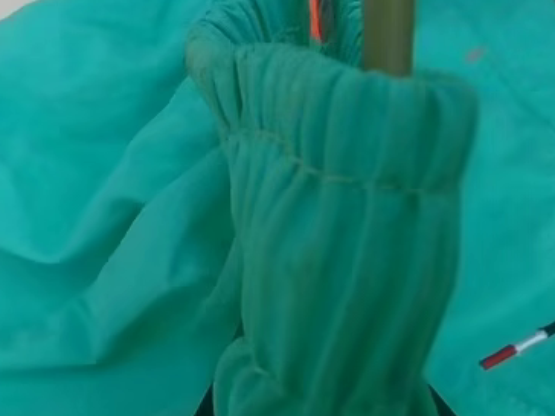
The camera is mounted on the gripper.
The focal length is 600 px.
Operator: What depth would a depth sensor at the camera report for the surface at 372,23?
Robot: 7 cm.
Operator: What depth would a depth sensor at the camera report for the surface at 291,125?
Robot: 6 cm.
Operator: What depth would a depth sensor at the camera report for the surface at 554,331?
Robot: 15 cm.
Operator: What depth would a depth sensor at the camera report for the surface at 25,107?
Robot: 19 cm.
Operator: What depth would a depth sensor at the camera report for the surface at 52,174?
Robot: 18 cm.
Operator: What depth would a depth sensor at the camera report for the surface at 87,11?
Robot: 21 cm.
